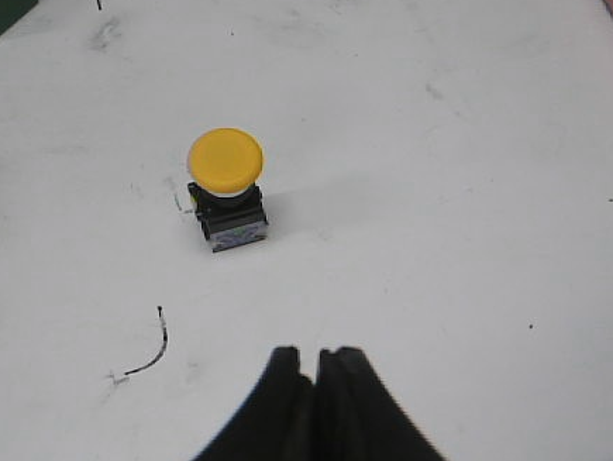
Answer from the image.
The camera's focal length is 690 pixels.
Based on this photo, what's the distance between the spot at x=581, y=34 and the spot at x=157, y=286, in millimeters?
345 mm
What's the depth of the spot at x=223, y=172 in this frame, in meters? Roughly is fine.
0.34 m
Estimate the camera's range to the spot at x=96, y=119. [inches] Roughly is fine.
17 in
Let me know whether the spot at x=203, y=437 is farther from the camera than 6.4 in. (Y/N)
Y
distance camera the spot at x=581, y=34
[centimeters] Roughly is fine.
49 cm
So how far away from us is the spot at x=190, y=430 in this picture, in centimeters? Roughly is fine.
36 cm
